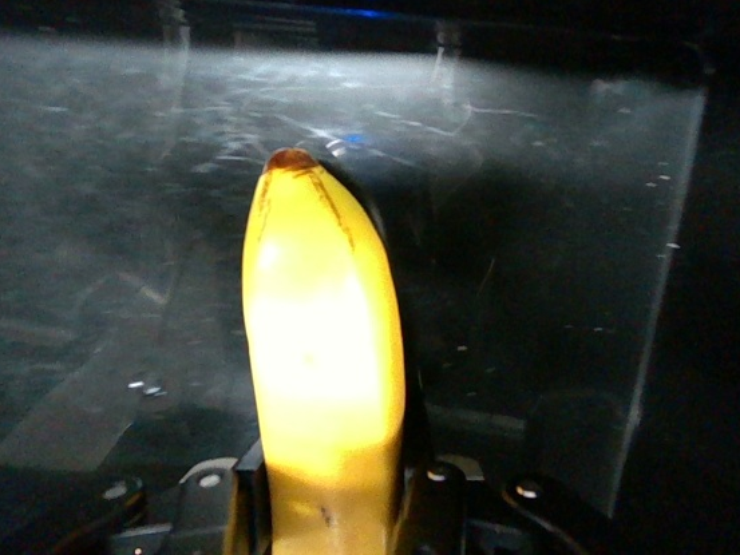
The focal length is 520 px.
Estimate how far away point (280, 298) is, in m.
0.105
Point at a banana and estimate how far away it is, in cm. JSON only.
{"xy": [321, 321], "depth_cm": 10.6}
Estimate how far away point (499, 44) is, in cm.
13.1
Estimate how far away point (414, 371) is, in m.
0.154
